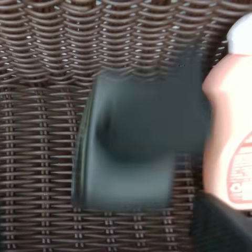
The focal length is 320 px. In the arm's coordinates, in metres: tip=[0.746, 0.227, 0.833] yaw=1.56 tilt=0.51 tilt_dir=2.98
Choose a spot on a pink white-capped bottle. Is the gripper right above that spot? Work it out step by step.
Pink white-capped bottle: pixel (228, 132)
Going straight down, the gripper lands at: (79, 185)
Error right in the image ≈ 0.075 m
Error up in the image ≈ 0.032 m
Image right, in the arm's axes = (cos(yaw), sin(yaw)) = (cos(1.56), sin(1.56)) = (0.011, 1.000)
Image up, in the arm's axes = (-sin(yaw), cos(yaw)) = (-1.000, 0.011)
Move = error right * image right + error up * image up = 0.075 * (0.011, 1.000) + 0.032 * (-1.000, 0.011) = (-0.031, 0.075) m
Target = tip + move = (0.746, 0.227) + (-0.031, 0.075) = (0.715, 0.302) m
Distance to move = sqrt((-0.031)^2 + 0.075^2) = 0.081 m
Lined up (within 0.02 m)? 0.081 >= 0.02, so no
